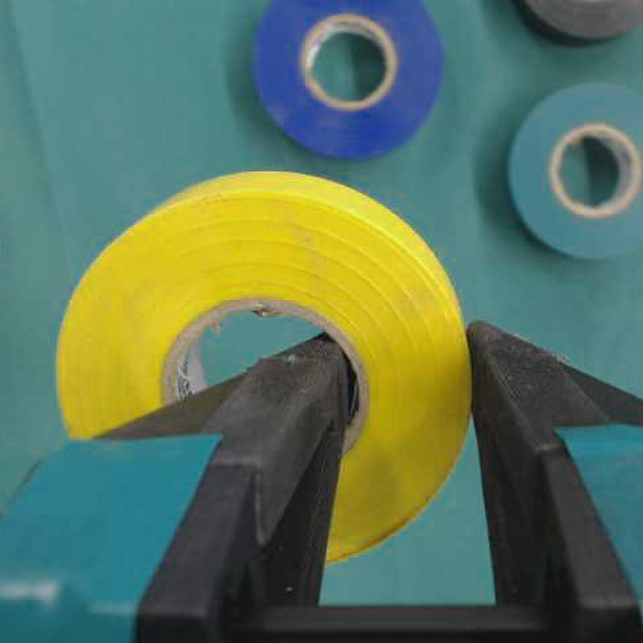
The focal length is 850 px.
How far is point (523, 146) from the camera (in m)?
0.345
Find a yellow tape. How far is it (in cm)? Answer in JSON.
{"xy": [298, 241], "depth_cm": 13.7}
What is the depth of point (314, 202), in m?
0.135
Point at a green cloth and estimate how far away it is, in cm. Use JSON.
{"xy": [119, 103], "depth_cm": 34.9}
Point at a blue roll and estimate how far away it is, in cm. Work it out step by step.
Pixel: (366, 127)
Edges: (255, 79), (440, 79)
Apparent span = 440 - 255 = 185 px
Actual span ≈ 7.3 cm
Depth = focal length · actual span / apparent span = 850 · 7.3 / 185 = 33.5 cm
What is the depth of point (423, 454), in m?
0.152
